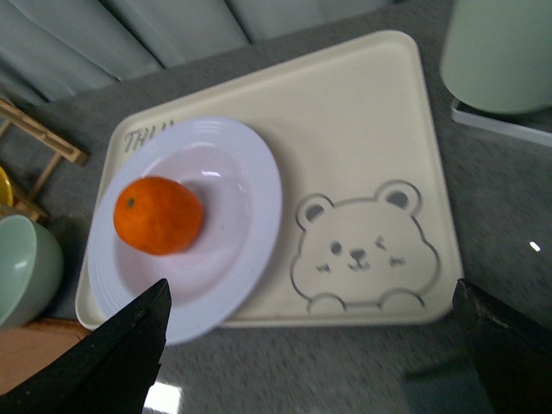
Prompt: To get the orange near <158, 215> more centred, should the arm rotate the camera a bit right?
Response: no

Prompt: If I add a logo on one half, which half keeps it off the orange near <158, 215>, left or right?
Response: right

